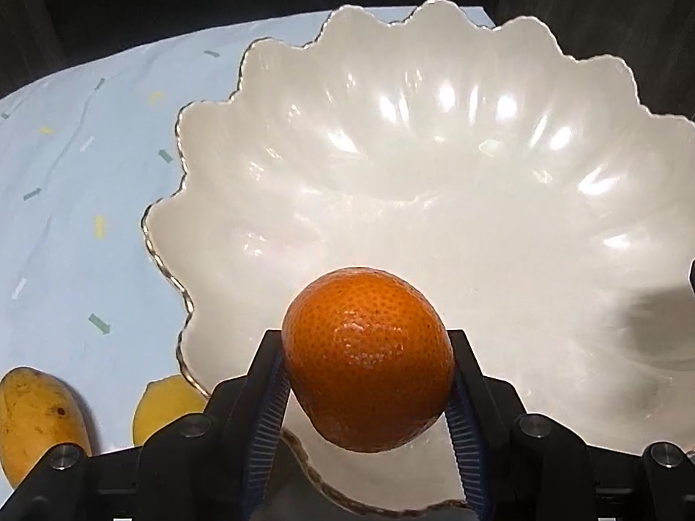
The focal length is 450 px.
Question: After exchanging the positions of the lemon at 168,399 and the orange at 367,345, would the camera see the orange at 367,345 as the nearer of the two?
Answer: no

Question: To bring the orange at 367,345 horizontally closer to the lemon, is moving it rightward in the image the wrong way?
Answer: yes

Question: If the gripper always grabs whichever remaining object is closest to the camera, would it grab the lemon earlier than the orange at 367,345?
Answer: no

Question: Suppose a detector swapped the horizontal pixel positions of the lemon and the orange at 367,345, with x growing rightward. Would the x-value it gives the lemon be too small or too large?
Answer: too large

